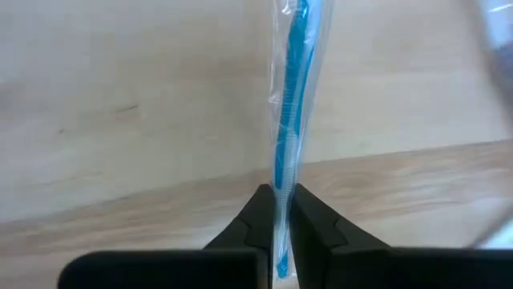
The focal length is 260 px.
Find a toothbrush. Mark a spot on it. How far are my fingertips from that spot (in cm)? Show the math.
Where the fingertips would meet: at (282, 192), depth ≈ 11.0 cm
Toothbrush: at (303, 33), depth ≈ 10.6 cm
Ahead = object depth − fingertip depth = 10.6 − 11.0 = -0.4 cm
Right of the fingertips ≈ 0.9 cm
Down from the fingertips ≈ -6.6 cm
Distance = √(ahead² + right² + down²) = √((-0.4)² + 0.9² + (-6.6)²) = 6.7 cm
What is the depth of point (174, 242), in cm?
13.4
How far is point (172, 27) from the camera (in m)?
0.10
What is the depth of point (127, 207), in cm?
12.0
